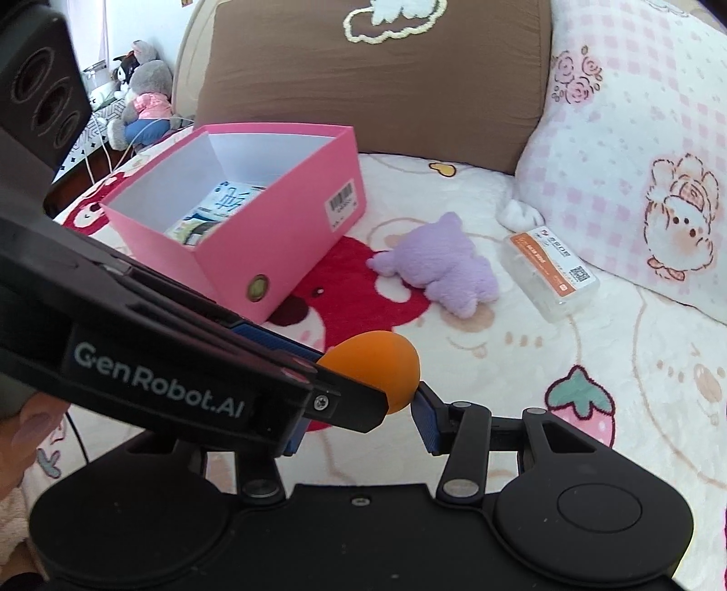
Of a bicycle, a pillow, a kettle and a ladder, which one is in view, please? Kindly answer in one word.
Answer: Pillow
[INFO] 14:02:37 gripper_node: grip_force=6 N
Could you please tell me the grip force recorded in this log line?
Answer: The recorded grip force is 6 N.
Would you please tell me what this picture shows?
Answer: A black gripper holds an orange object above a bed with a patterned cover, where a pink box, a purple plush toy, a small clear container and pillows can be seen.
the depth at the brown pillow @ (377,82) (meters)?
Answer: 0.318 m
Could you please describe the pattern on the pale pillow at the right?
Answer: It has a pink and white checked pattern with small roses and a fluffy cartoon animal.
